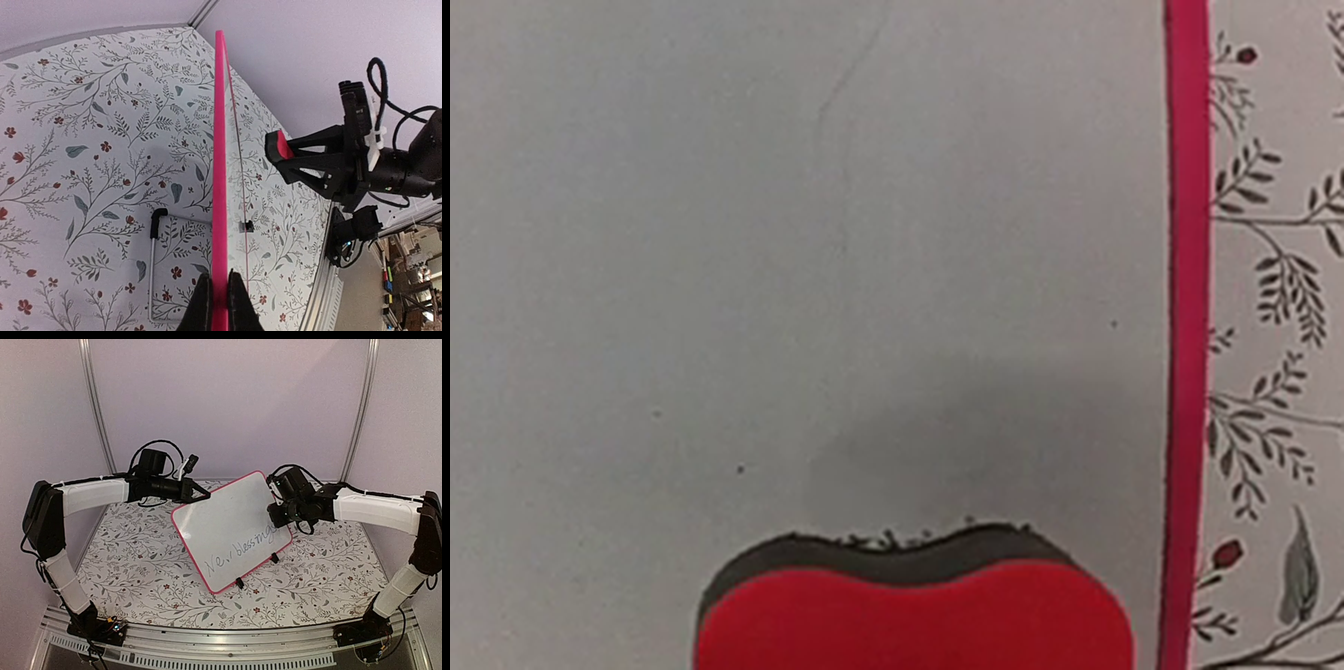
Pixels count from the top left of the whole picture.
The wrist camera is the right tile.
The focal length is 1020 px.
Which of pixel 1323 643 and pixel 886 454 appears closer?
pixel 886 454

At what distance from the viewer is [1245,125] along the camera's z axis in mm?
310

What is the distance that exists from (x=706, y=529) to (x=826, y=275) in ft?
0.13

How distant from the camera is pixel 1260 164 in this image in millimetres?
307

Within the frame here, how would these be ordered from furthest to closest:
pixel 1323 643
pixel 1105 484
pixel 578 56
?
pixel 1323 643, pixel 1105 484, pixel 578 56

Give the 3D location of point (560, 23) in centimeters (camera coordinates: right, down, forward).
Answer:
(-3.6, -3.3, 10.1)

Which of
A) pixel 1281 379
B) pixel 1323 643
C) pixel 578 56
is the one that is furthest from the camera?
pixel 1281 379

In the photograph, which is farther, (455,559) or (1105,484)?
(1105,484)

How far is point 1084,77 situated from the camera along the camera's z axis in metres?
0.12

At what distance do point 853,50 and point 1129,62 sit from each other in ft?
0.12

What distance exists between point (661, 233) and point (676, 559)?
0.05 meters

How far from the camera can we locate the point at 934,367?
0.13 meters

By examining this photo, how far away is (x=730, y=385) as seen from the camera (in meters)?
0.13

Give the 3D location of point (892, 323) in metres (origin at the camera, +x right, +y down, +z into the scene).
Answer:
(-0.001, -0.002, 0.128)

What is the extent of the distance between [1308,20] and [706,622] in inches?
12.81

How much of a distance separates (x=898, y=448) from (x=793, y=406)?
1.6 centimetres

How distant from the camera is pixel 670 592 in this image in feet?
0.45

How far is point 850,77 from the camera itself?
0.369 ft

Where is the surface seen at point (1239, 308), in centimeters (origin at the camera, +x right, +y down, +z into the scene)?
(10.1, -0.7, 28.9)

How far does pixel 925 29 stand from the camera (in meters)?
0.11

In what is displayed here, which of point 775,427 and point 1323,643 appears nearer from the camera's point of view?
point 775,427

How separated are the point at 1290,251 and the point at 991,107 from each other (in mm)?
210

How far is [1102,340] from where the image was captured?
0.455 ft
